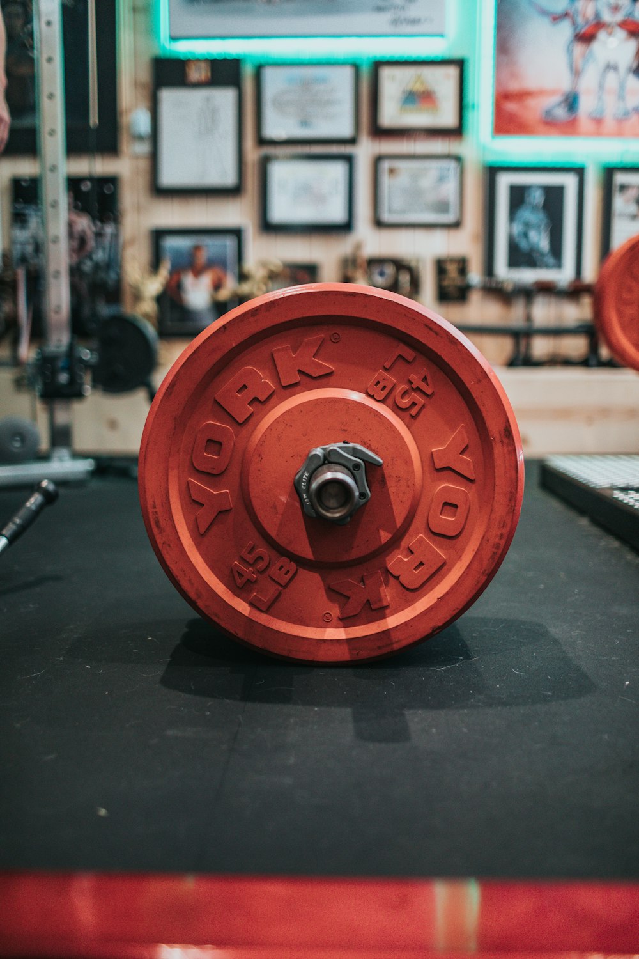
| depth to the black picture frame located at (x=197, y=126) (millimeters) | 4519 |
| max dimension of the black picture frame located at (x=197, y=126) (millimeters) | 497 |
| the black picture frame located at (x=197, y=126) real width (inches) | 13 |
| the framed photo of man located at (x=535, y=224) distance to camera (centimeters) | 455 |
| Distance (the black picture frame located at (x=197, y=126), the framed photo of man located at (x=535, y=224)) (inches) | 52 |
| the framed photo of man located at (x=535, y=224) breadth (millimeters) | 356 |
